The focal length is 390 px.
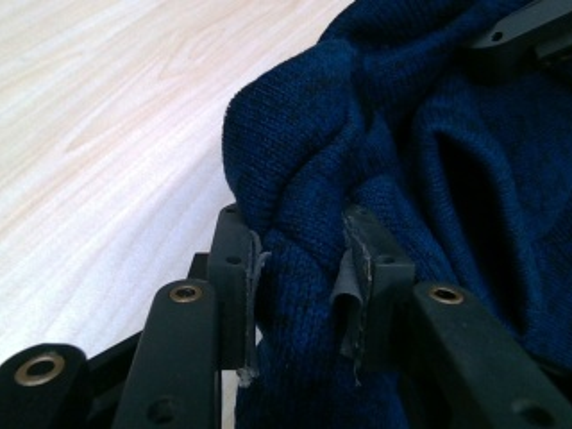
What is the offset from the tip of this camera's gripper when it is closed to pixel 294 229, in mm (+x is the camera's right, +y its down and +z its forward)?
(0, -4, -25)

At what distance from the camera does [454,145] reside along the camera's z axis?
0.113 m

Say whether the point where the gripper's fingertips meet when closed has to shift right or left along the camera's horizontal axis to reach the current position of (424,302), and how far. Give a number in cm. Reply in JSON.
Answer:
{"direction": "right", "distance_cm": 2.2}

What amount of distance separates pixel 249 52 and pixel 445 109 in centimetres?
18.3

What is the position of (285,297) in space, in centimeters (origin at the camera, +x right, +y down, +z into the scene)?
(0.0, 1.8, 8.5)

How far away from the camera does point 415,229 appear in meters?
0.103

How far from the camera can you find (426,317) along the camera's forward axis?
2.57 inches

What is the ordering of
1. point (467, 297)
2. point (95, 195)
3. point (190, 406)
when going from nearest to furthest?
point (190, 406), point (467, 297), point (95, 195)

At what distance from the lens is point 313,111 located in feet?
0.289

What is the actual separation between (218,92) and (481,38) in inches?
6.75

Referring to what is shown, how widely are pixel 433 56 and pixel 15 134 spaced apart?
22.1cm

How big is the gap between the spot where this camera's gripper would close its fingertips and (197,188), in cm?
11.6

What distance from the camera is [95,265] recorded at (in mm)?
188

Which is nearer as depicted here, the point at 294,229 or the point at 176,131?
the point at 294,229

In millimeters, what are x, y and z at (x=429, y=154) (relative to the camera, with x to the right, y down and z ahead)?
(41, -17, 113)

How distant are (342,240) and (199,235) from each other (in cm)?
12.6

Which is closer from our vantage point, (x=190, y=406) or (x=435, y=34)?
(x=190, y=406)

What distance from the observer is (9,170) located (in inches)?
7.98

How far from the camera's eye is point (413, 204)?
0.115 metres

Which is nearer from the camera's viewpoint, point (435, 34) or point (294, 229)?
point (294, 229)

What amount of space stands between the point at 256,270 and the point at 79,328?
0.134m

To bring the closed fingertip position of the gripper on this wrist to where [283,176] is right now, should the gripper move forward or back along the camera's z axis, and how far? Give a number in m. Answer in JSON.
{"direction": "back", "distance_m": 0.024}

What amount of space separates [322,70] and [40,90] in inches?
8.46

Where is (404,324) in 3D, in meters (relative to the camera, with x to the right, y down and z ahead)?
(0.022, 0.021, 0.075)

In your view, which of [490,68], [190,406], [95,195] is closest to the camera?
[190,406]

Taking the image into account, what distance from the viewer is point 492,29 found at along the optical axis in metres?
0.106

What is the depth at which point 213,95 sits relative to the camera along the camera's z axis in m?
0.244
